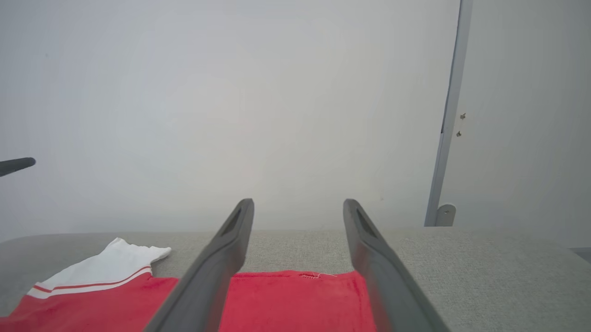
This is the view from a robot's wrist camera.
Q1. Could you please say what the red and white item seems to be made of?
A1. Fabric

Q2. Which one is farther, camera-wise: the spot at <362, 56> or the spot at <92, 275>?
A2. the spot at <362, 56>

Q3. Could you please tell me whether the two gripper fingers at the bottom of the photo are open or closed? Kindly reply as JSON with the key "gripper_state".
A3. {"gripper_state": "open"}

Q4. Which is farther away in this picture, the plain white wall located at <230, 92> or the spot at <100, 286>?
A4. the plain white wall located at <230, 92>

Q5. Would you say the spot located at <271, 275> is behind the vertical grey strip located at <450, 115>, depth-wise, from the camera's view? Reply YES or NO.
A5. NO

Q6. distance camera the spot at <206, 263>
I need it in centimeters.
A6. approx. 7.4 cm

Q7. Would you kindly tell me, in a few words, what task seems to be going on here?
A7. Handling a piece of clothing

